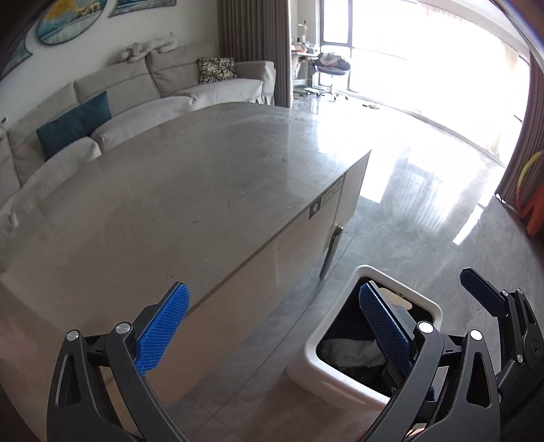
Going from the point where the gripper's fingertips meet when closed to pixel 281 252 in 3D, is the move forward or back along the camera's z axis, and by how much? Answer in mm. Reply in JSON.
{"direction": "forward", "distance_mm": 143}

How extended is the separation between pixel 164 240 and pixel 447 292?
907mm

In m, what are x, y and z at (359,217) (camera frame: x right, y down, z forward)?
(0.381, -0.045, 0.869)

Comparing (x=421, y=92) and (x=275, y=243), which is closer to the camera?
(x=275, y=243)

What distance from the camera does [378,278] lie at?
0.339 m

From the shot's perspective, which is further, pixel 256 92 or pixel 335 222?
pixel 256 92

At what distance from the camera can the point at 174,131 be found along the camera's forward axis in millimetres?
545

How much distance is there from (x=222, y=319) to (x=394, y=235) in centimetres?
80.2

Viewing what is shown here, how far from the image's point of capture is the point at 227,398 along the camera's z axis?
40.3 cm

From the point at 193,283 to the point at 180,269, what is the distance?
0.026 m

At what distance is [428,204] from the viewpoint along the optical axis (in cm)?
93.9

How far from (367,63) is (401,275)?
3671 millimetres

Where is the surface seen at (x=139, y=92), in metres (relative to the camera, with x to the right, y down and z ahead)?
(-1.147, -1.154, 1.245)

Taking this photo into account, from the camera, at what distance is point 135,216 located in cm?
27.5

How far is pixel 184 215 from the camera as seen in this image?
27.3 cm

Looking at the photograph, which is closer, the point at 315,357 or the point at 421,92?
the point at 315,357

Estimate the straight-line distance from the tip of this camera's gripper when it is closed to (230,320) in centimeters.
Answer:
16.3

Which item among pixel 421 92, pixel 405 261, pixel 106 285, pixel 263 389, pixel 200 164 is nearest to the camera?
pixel 106 285

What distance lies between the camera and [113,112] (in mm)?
1117

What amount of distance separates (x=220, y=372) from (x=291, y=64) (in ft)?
7.856

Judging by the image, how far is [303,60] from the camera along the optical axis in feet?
8.223

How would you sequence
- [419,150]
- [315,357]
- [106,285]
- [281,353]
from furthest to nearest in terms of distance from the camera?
[419,150], [281,353], [315,357], [106,285]

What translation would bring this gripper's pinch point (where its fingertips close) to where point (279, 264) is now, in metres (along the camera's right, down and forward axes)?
(0.009, 0.017, 0.161)

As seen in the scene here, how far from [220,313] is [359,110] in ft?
9.471

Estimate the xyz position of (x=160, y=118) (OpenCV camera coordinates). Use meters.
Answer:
(-0.728, -0.710, 1.085)

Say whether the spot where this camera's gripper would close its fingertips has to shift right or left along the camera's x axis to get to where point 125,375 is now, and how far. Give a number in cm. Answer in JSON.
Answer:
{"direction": "left", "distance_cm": 4.6}

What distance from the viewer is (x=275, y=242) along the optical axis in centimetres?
24.8
